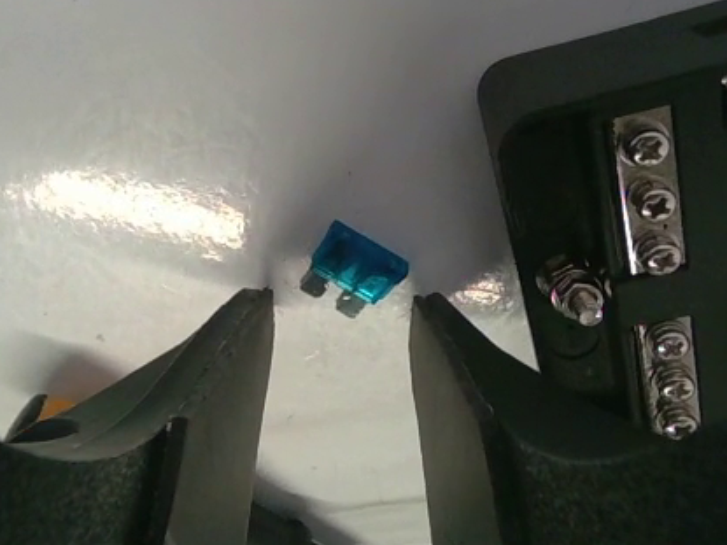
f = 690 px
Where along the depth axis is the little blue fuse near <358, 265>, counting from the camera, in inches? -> 5.8 in
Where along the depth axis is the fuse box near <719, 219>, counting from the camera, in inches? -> 4.4 in
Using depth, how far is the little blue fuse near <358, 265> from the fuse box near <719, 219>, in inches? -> 2.7 in
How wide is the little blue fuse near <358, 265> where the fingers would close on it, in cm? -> 1.7 cm
